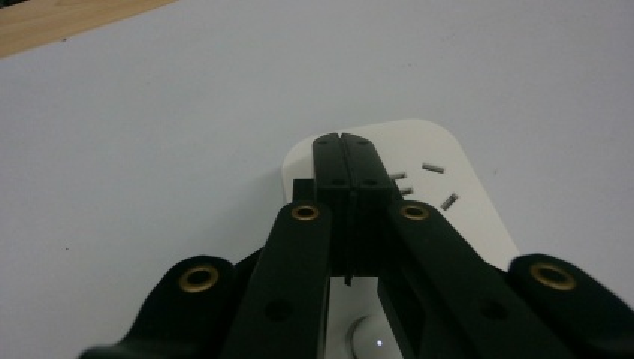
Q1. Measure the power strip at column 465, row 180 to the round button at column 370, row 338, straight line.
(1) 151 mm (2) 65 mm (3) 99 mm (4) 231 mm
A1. (2)

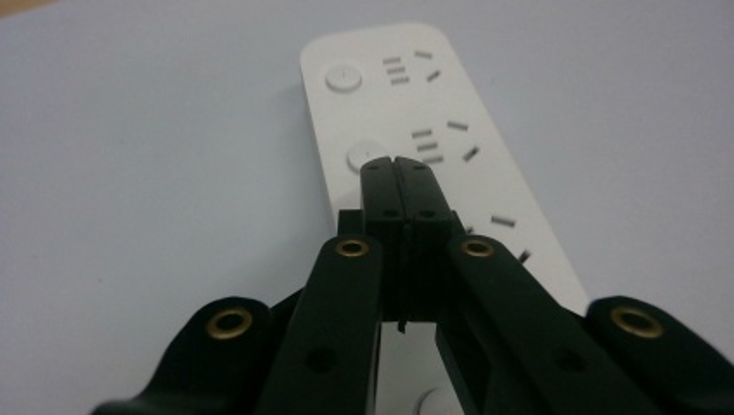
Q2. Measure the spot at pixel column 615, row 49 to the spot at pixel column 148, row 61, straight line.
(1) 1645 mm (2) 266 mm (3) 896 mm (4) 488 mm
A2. (2)

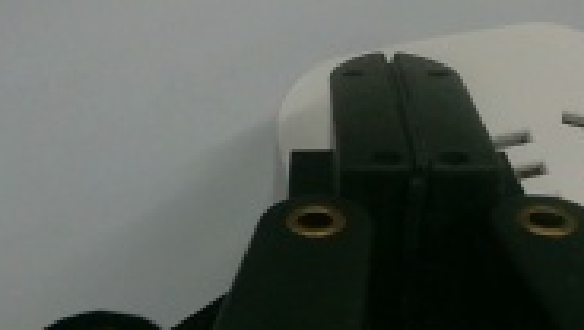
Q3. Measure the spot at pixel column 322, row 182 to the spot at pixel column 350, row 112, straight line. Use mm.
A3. 11 mm.

